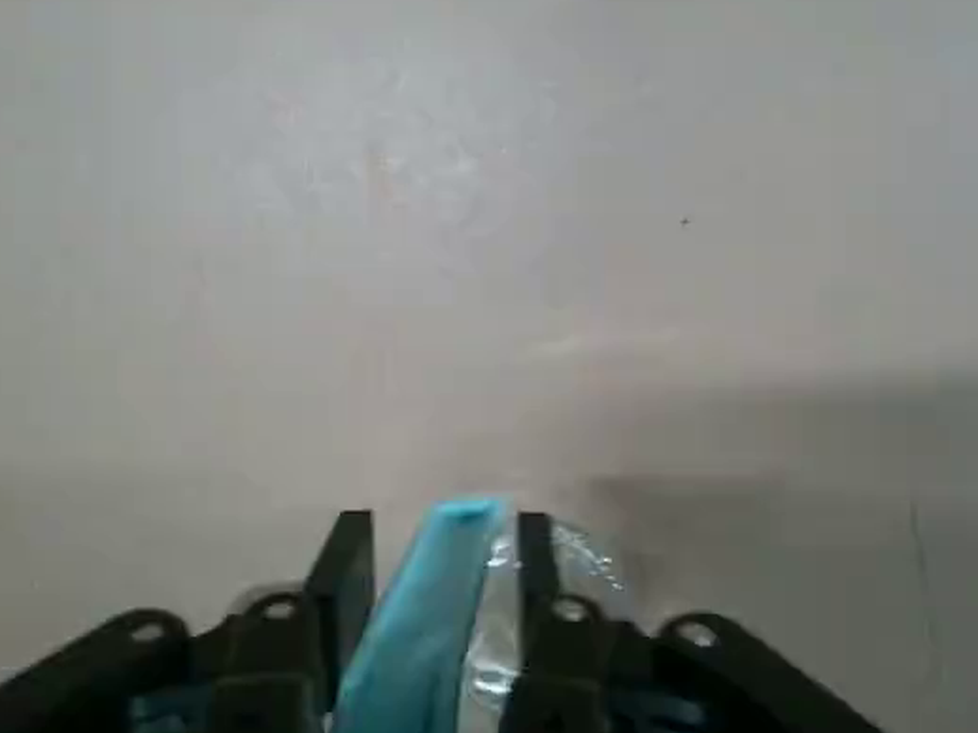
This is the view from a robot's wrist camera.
tool tip to the blue cloth at <397, 701>, distance please
Answer in cm.
3.5
